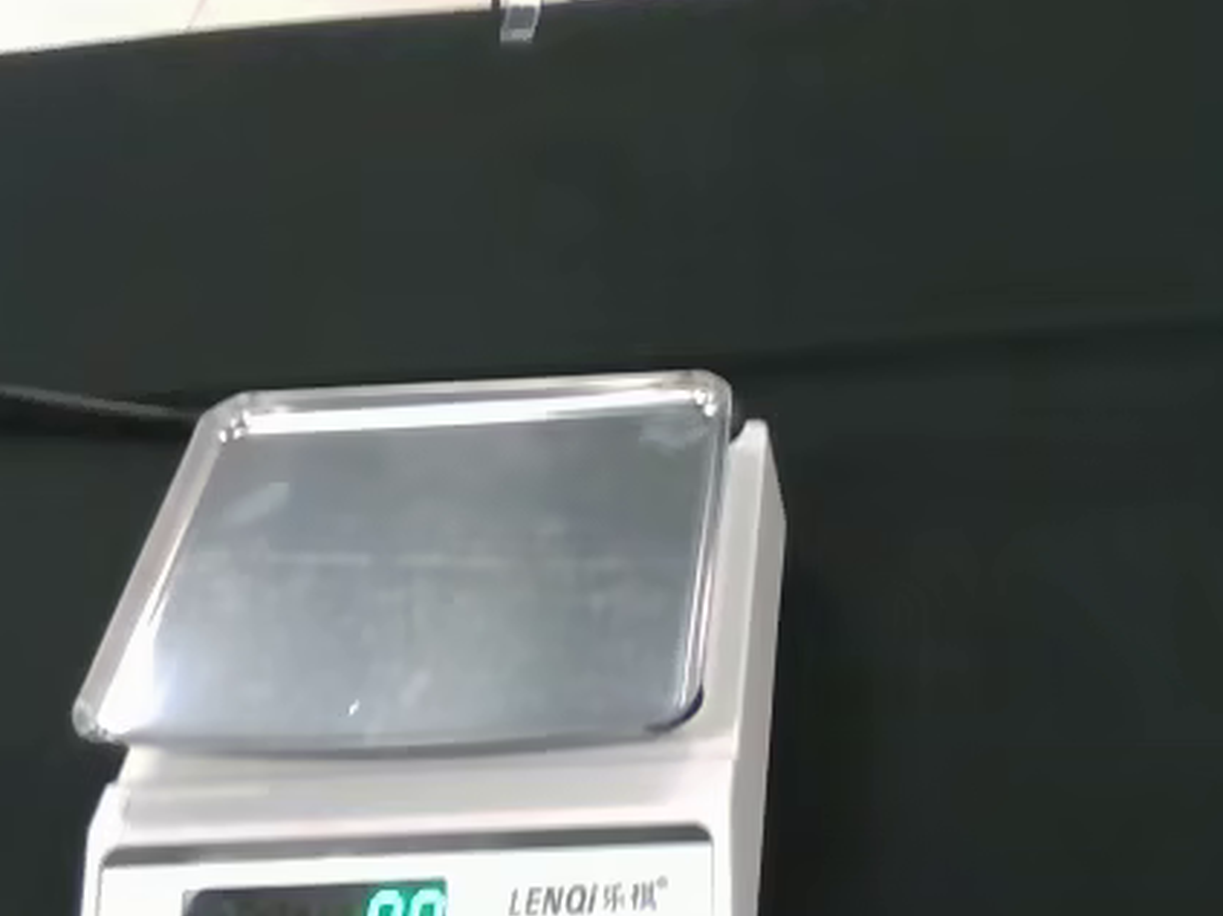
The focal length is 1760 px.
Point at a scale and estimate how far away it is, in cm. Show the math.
Location: (429, 680)
Opposite edges: (105, 741), (767, 741)
Apparent size = 767 - 105 = 662 px
Real size ≈ 19.1 cm
Depth = focal length * real size / apparent size = 1760 * 19.1 / 662 = 50.8 cm
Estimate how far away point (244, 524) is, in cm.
57.2
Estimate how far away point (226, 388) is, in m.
0.736
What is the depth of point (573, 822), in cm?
50.0
